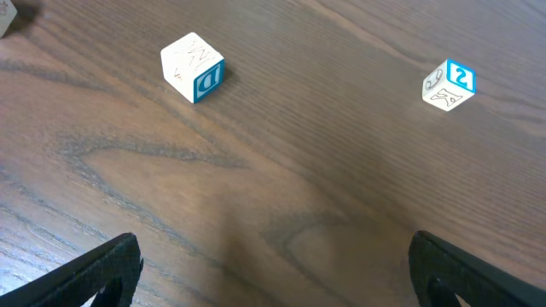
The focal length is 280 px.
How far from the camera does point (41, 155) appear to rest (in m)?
0.163

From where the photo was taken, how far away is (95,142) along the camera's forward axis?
0.571 ft

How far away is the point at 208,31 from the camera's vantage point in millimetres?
233

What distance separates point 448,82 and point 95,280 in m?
0.275

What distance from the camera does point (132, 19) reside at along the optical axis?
8.64 inches

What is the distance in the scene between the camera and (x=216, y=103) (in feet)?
0.679

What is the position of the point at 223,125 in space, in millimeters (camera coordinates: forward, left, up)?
(201, 34, 19)

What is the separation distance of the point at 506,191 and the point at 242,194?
0.233 meters

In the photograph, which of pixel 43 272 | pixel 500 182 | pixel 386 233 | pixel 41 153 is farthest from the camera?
pixel 500 182

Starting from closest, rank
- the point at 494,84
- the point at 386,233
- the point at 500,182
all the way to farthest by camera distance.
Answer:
the point at 386,233 < the point at 500,182 < the point at 494,84

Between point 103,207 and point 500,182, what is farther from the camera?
point 500,182

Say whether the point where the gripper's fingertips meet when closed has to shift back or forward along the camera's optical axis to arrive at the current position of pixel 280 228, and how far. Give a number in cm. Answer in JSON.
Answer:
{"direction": "forward", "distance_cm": 8.6}

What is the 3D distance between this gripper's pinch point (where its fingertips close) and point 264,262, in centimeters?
8.2

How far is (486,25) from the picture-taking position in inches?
13.77

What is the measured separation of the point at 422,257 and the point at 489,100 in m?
0.286

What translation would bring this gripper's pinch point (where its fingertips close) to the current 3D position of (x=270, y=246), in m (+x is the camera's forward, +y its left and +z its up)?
(0.079, 0.000, -0.025)

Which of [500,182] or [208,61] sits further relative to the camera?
[500,182]

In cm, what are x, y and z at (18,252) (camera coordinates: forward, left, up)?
(14.2, 13.1, -5.2)

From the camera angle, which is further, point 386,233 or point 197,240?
point 386,233

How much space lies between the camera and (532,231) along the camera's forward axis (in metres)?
0.230

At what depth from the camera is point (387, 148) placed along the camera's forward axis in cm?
22.9

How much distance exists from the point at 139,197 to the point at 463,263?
0.162 metres

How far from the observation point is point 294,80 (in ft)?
0.769

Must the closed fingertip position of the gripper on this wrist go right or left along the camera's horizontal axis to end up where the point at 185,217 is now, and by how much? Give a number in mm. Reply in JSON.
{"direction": "left", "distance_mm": 52}

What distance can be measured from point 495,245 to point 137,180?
0.882ft

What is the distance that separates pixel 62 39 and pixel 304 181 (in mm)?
202

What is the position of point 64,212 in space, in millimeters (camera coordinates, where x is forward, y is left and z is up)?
(155, 116, -34)
